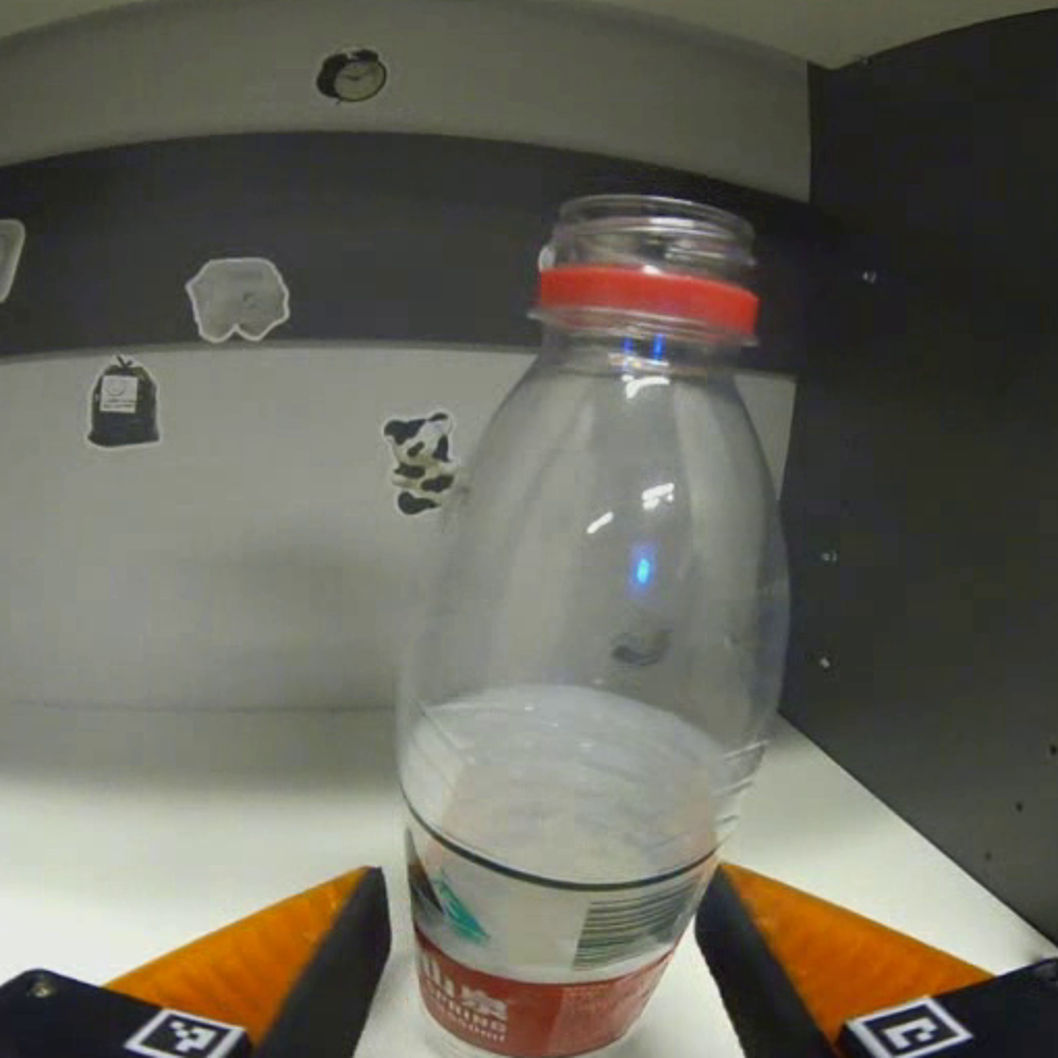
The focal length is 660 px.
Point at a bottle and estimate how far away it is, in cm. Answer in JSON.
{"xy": [588, 633], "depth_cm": 9.0}
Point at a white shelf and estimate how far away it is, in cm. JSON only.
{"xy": [44, 841], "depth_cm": 19.5}
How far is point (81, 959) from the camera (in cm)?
14.5
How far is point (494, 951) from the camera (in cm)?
10.2
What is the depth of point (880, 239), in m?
0.26
